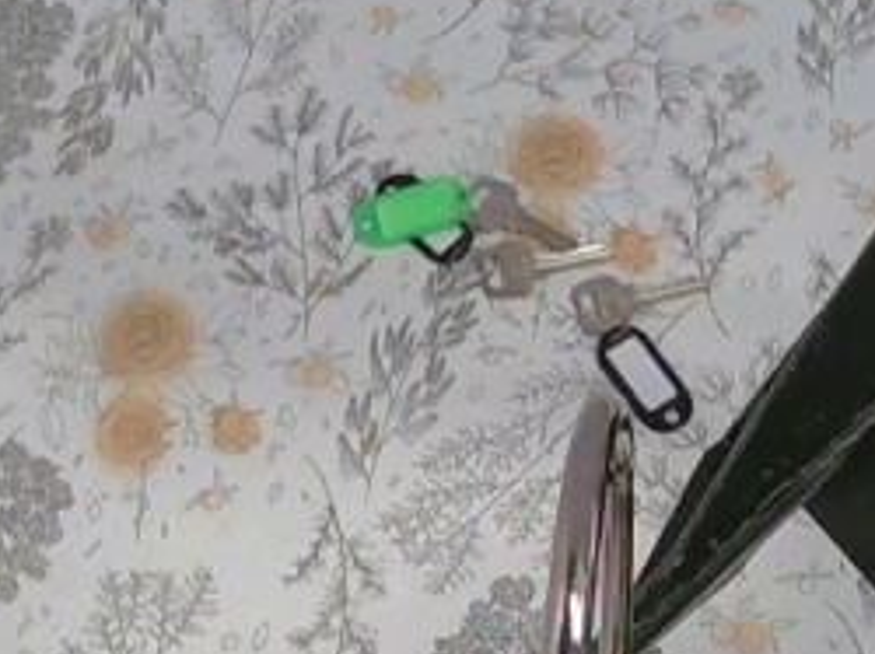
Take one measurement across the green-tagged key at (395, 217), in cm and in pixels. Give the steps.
Physical size ≈ 4.6 cm
Opposite edges: (355, 229), (467, 197)
Size in the image = √((467 - 355)² + (229 - 197)²) = 116 px
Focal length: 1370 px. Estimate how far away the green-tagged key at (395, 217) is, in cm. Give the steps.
Depth = focal length × physical size / size in the image = 1370 × 4.6 / 116 = 54.3 cm
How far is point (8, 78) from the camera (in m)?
0.572
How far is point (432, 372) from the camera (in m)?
0.529
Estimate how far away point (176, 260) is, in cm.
54.3
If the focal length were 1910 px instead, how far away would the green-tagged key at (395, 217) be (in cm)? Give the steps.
Depth = focal length × physical size / size in the image = 1910 × 4.6 / 116 = 75.7 cm
